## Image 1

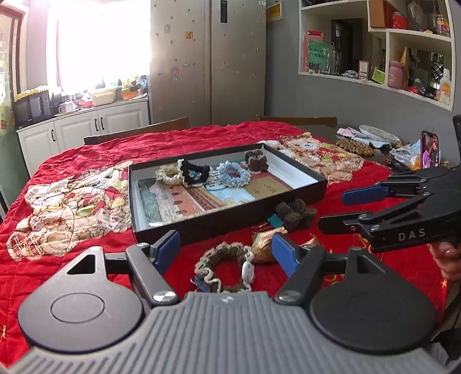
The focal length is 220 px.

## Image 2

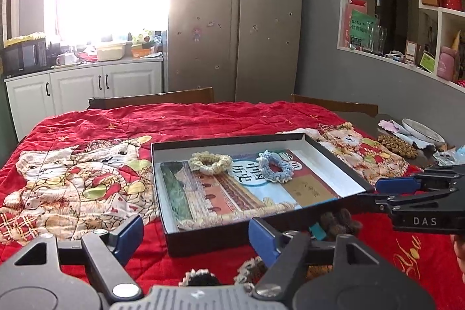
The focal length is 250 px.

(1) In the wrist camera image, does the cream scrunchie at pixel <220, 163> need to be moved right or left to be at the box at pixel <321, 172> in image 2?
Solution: right
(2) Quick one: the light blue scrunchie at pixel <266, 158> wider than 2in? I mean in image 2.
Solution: yes
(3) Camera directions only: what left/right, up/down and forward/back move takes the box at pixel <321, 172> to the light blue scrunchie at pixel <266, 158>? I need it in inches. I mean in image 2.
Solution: 4.4in to the left, then 1.0in up, then 0.5in back
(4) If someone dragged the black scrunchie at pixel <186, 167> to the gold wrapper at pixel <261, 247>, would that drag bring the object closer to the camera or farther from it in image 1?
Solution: closer
